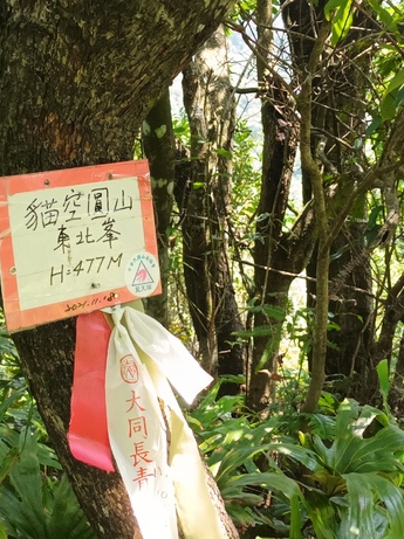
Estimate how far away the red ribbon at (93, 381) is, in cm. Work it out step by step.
Endpoints: (88, 313), (92, 467)
Actual size ≈ 25.9 cm
Size in the image = sqrt((92 - 88)^2 + (467 - 313)^2) = 154 px
Focal length ≈ 660 px
Depth = focal length * actual size / size in the image = 660 * 25.9 / 154 = 111.0 cm
